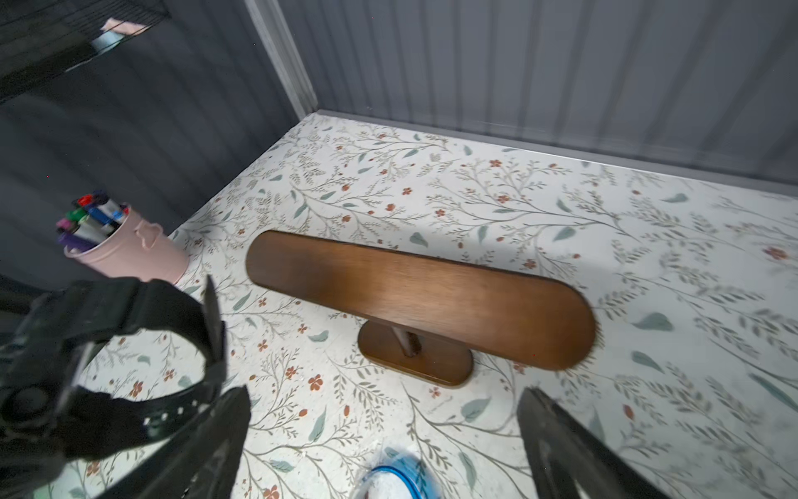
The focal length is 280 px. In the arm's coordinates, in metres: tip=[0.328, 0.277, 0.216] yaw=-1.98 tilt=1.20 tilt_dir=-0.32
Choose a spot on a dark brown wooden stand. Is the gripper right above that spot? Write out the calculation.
Dark brown wooden stand: at (439, 307)
Going straight down, the gripper lands at: (439, 469)
Error right in the picture: about 0.020 m
Error up in the picture: about 0.063 m
Picture right, in the arm's axes = (cos(yaw), sin(yaw)) = (cos(-1.98), sin(-1.98)) = (-0.398, -0.917)
Picture up, in the arm's axes = (-sin(yaw), cos(yaw)) = (0.917, -0.398)
Move = error right * picture right + error up * picture up = 0.020 * (-0.398, -0.917) + 0.063 * (0.917, -0.398) = (0.050, -0.043) m
Goal = tip + move = (0.328, 0.277) + (0.050, -0.043) = (0.378, 0.234) m
Distance to move = sqrt(0.050^2 + (-0.043)^2) = 0.066 m
Lined up (within 0.02 m)? 0.066 >= 0.02, so no
